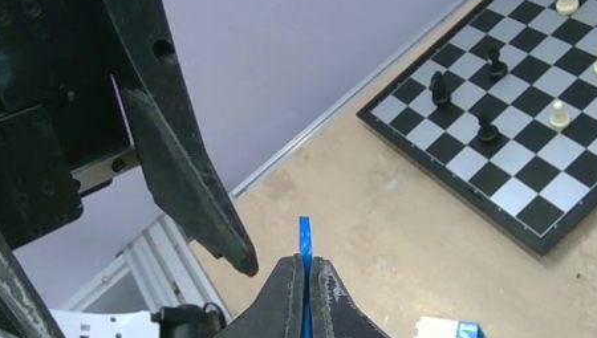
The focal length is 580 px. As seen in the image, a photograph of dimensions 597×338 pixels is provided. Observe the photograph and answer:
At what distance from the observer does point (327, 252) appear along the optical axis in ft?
2.291

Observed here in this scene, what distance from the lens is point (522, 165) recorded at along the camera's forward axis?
0.624m

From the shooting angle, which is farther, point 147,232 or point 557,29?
point 147,232

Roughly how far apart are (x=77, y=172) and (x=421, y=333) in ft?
1.386

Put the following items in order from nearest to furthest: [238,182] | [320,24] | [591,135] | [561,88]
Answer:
[591,135]
[561,88]
[320,24]
[238,182]

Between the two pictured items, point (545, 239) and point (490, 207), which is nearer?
point (545, 239)

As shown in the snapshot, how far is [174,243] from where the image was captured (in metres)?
0.813

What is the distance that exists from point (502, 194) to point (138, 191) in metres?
0.483

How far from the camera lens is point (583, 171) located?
59.0cm

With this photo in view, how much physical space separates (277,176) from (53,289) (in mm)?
359

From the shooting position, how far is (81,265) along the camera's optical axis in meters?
0.822

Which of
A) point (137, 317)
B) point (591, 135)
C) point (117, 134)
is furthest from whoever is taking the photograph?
point (591, 135)

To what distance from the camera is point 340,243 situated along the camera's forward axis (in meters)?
0.697

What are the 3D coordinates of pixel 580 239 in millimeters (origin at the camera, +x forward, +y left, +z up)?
(570, -285, -71)

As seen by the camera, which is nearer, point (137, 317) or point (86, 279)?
point (137, 317)

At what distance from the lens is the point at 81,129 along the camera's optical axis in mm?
219

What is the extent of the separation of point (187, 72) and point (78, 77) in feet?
1.807

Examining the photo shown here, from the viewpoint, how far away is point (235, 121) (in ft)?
2.695

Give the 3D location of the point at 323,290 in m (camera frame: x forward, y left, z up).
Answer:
(0.114, -0.005, -0.024)

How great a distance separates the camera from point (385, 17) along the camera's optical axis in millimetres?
852

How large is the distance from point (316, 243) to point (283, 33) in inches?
11.28

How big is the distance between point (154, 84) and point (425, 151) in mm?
540

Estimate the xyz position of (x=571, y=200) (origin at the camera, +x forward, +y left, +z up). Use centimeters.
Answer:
(57.7, -27.8, -3.3)
